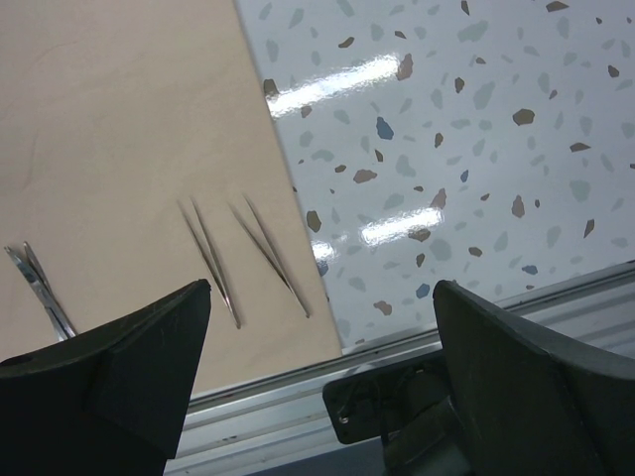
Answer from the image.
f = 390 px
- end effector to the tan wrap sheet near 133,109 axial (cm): 22
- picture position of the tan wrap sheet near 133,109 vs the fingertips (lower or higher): higher
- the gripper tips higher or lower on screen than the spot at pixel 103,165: lower
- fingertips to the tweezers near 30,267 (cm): 35
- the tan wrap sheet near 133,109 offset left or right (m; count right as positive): -0.16
